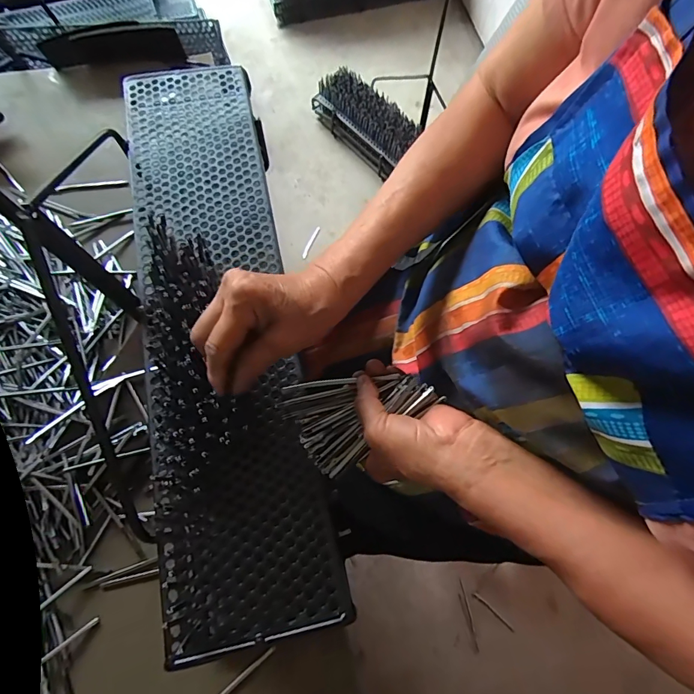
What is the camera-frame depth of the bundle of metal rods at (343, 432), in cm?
35.2
